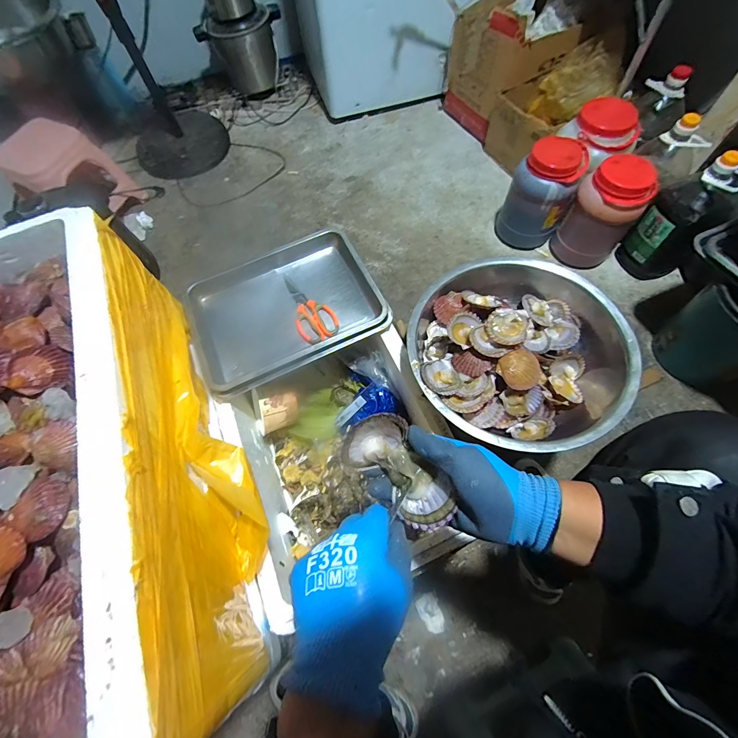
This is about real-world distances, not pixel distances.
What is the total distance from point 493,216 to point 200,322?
3.268 ft

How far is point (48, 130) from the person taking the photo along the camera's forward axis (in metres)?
1.077

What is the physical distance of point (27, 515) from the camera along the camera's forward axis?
0.410 meters

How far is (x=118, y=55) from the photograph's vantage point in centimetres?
137.3

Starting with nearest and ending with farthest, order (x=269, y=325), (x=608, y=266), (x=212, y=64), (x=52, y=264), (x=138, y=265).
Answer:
1. (x=52, y=264)
2. (x=138, y=265)
3. (x=269, y=325)
4. (x=608, y=266)
5. (x=212, y=64)

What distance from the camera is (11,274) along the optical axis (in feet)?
1.743

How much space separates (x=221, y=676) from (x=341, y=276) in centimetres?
69.3

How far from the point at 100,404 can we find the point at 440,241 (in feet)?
3.541

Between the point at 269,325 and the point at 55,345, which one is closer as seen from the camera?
the point at 55,345

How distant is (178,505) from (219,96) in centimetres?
189.2

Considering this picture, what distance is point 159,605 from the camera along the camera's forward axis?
0.322 meters

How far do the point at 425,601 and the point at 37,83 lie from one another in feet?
6.307

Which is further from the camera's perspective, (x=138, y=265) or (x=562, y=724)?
(x=138, y=265)

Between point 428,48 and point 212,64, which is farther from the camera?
point 212,64

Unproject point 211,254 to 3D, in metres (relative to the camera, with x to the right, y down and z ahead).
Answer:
(-0.557, -0.406, 1.228)

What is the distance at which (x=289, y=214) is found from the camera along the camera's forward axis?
1.278m

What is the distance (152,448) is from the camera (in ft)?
1.340

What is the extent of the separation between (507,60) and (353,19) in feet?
1.850

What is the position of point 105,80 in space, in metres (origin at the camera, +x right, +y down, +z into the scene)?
(-1.060, -1.159, 1.390)

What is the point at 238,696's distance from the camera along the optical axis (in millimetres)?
390

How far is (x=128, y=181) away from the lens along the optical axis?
1.258m

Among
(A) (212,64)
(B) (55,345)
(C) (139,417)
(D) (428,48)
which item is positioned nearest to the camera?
(C) (139,417)

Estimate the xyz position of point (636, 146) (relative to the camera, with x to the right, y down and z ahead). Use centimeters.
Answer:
(77.4, -64.4, 99.8)
